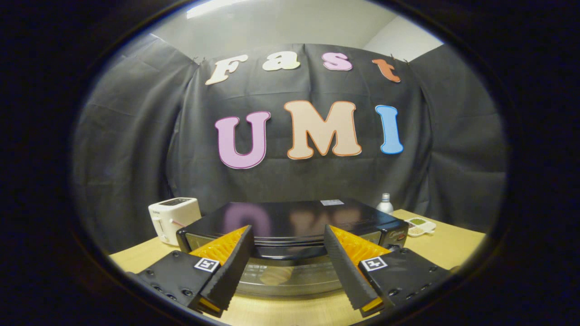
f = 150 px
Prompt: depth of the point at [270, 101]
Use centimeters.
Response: about 63 centimeters

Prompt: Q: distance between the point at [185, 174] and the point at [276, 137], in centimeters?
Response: about 55 centimeters

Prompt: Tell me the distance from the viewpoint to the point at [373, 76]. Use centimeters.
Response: about 61 centimeters

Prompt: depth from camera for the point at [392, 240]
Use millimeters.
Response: about 151 millimeters

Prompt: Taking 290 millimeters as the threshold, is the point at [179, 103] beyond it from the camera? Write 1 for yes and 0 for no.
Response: 1

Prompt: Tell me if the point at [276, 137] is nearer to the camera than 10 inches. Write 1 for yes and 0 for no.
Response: 0

